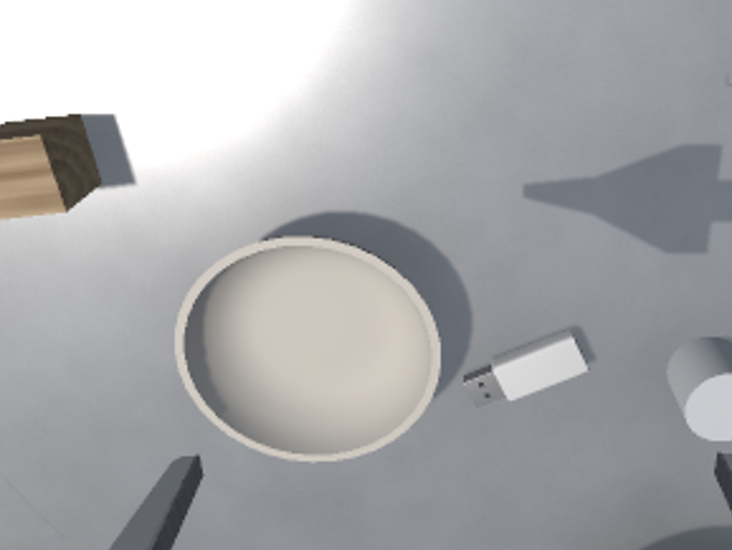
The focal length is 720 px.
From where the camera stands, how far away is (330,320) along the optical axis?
0.256 meters

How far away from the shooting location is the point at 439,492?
0.294 meters

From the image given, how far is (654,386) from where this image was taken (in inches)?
10.25

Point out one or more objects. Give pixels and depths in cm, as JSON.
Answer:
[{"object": "block", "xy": [31, 166], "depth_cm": 21.9}, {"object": "plug", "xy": [528, 368], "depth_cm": 25.3}, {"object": "cylinder", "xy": [715, 389], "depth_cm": 23.2}, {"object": "bowl", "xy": [307, 348], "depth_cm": 26.3}]

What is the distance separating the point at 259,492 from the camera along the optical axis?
30.2 centimetres

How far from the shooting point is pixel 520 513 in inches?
11.60
